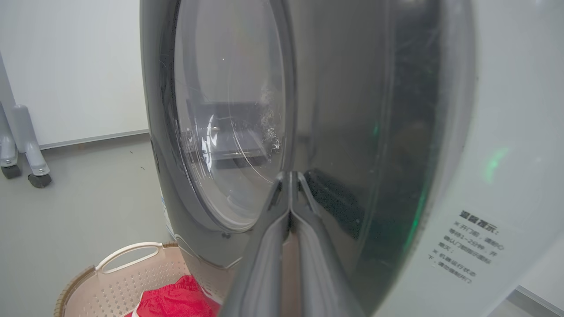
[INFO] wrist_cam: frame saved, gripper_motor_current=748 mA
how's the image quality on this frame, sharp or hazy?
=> It's a bit hazy and soft with low contrast, but the main objects are still readable.
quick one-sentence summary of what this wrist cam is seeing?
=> A gripper is up close to a round, glossy appliance door that looks like a washing machine's, with a basket holding red fabric on the floor below.
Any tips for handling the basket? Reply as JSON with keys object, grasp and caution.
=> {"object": "basket", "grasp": "hold it by the looped handle on the rim", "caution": "keep it level so the contents don't spill"}
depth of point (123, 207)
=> 0.708 m
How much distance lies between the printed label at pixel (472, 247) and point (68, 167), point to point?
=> 1.209 m
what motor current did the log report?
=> 748 mA
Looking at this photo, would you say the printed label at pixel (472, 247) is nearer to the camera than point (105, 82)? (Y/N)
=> Y
